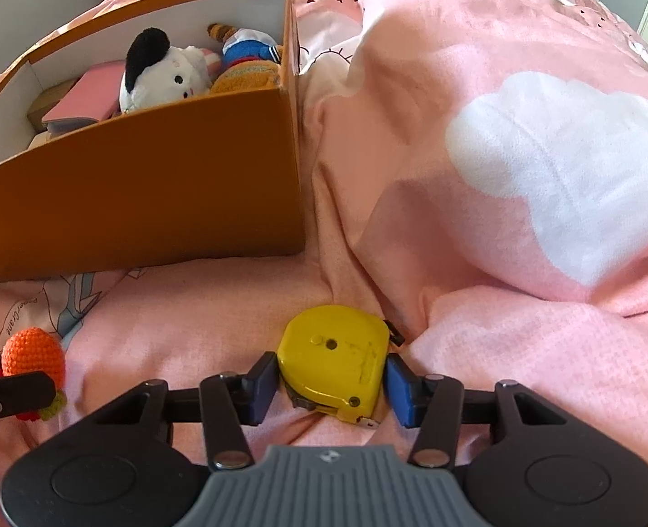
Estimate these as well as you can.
Q1. From where this photo was taken, how far away is the yellow tape measure at (x=333, y=360)?
A1. ~136 millimetres

Q2. What's the straight distance from the yellow tape measure at (x=333, y=360) over to the surface at (x=534, y=228)?
A2. ~104 millimetres

Q3. What depth does the camera see the surface at (x=575, y=102) at?
A3. ~116 millimetres

